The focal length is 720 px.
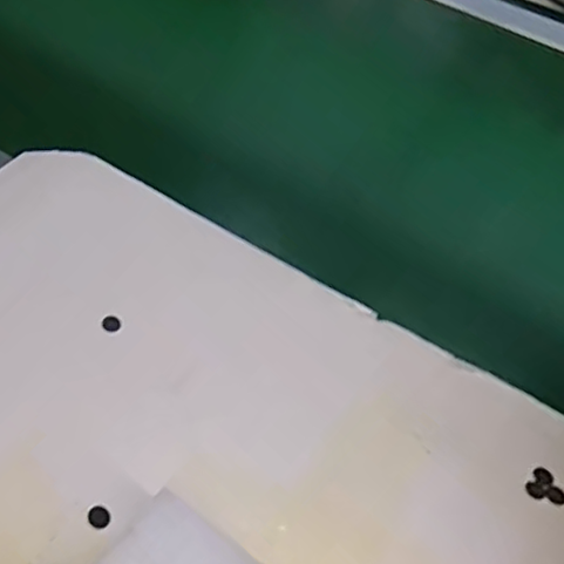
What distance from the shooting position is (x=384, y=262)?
1418 millimetres

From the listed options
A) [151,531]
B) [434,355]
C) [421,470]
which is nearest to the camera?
[151,531]

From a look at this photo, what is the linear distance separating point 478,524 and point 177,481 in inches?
5.72

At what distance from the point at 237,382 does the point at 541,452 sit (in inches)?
6.20

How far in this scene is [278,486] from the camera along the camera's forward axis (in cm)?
35.3

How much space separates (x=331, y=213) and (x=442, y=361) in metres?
1.030

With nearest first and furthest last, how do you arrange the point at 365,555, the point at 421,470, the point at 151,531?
the point at 151,531 < the point at 365,555 < the point at 421,470

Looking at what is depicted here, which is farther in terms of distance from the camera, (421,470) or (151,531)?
(421,470)

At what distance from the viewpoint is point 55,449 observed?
343 mm

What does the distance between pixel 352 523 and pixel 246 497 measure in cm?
5.1

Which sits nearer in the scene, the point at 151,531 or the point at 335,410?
the point at 151,531

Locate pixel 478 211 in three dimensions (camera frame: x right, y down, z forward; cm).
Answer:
(33.2, -12.3, 133.0)

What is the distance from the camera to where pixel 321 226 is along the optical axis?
144.6 cm

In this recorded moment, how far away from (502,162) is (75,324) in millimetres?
1044

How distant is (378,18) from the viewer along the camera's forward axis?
4.000 feet

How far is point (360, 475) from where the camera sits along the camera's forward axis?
1.205 feet

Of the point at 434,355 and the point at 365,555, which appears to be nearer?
the point at 365,555

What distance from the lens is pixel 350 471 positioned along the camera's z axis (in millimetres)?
367

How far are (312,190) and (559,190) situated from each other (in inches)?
16.62

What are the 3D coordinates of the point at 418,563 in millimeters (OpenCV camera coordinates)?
(59, 128, 346)

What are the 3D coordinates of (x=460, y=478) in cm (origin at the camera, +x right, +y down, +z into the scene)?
(8.5, 9.7, 37.9)

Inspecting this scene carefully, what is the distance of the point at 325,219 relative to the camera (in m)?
1.440

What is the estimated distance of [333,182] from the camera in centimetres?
140.9
